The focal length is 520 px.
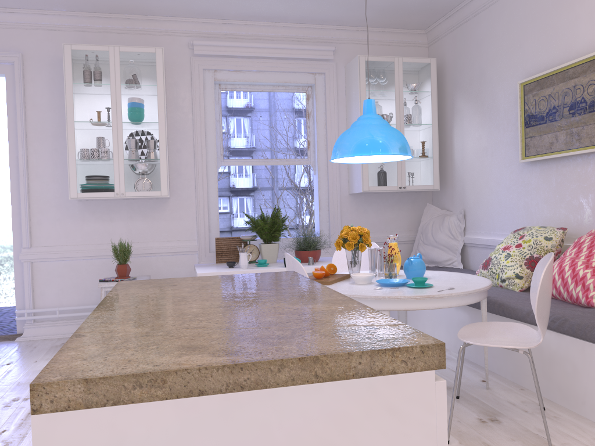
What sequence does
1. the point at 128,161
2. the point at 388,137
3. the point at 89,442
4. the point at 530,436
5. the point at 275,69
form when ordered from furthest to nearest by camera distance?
the point at 275,69
the point at 128,161
the point at 388,137
the point at 530,436
the point at 89,442

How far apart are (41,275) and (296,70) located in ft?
10.2

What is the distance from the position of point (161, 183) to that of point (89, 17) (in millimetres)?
1690

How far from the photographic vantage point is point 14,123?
4641 mm

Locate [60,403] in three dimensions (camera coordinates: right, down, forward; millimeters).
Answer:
(-342, 261, 743)

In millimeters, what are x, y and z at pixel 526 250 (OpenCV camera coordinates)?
(1583, 191, 3568)

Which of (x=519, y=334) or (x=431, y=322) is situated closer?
(x=519, y=334)

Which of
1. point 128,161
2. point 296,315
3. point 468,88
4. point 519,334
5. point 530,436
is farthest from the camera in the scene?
point 468,88

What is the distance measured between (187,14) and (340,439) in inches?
185

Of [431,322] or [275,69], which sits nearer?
[431,322]

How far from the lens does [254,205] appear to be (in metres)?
8.47

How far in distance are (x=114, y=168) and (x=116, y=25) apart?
4.62 ft

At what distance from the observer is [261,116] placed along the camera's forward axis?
17.2 feet

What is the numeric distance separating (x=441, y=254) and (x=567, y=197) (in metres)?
1.54

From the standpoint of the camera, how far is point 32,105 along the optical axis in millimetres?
4629

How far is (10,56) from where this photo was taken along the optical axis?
4563mm

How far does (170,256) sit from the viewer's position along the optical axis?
492 cm

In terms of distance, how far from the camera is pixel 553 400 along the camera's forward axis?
9.13 feet

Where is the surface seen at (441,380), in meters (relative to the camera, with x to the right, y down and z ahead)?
(0.25, 0.27, 0.89)

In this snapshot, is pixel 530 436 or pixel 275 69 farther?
pixel 275 69

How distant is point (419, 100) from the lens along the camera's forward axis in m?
5.07

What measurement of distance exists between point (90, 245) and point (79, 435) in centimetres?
431

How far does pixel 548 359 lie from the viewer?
2.81 m
